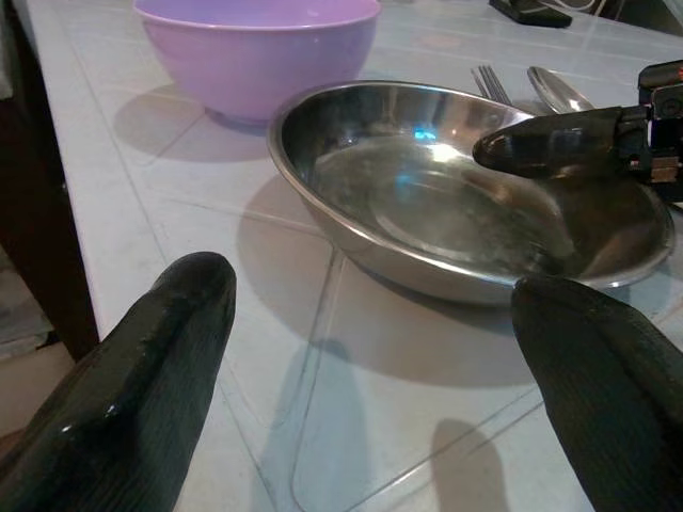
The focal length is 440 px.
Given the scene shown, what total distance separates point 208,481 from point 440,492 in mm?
59

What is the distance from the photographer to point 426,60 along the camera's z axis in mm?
412

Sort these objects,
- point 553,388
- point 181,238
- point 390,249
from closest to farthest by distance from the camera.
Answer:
point 553,388
point 390,249
point 181,238

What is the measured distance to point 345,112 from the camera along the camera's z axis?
0.229 m

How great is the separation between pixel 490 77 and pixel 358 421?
259 mm

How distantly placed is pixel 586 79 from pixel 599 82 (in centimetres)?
1.2

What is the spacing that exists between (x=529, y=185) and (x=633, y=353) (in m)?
0.172

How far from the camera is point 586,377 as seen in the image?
7.2cm

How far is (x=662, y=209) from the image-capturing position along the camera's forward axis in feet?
0.536

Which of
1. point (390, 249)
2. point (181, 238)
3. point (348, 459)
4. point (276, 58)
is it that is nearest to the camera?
point (348, 459)

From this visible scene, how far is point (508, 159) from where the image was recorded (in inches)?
8.65

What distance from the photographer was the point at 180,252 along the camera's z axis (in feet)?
0.582

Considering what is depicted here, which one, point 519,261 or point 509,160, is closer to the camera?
point 519,261

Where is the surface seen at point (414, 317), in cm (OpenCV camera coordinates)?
(2.5, 2.3, 15.6)

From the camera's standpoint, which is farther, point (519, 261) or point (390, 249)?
point (519, 261)

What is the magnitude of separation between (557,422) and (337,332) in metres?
0.081

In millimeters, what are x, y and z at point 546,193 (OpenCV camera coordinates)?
(99, -29, 214)

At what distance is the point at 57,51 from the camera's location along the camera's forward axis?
1.241 ft

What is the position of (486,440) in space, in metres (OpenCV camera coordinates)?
(0.040, 0.053, 0.122)

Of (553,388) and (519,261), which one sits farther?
(519,261)

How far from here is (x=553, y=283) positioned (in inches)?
3.56

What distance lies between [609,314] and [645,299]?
121 millimetres

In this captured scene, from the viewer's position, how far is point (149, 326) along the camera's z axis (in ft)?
0.218
